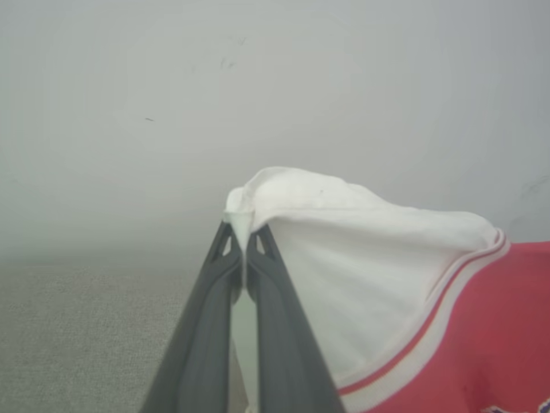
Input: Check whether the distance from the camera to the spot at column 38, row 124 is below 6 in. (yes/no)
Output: no
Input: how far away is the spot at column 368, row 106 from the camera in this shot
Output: approximately 17.6 in
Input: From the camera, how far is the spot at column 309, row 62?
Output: approximately 15.7 in
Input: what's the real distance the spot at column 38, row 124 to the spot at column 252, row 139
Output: approximately 12.5 in
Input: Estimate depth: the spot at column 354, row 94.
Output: approximately 17.1 in
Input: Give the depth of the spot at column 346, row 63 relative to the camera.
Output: approximately 16.1 in
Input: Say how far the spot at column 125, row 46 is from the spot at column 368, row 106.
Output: approximately 14.3 in
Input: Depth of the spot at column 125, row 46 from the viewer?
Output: approximately 13.7 in
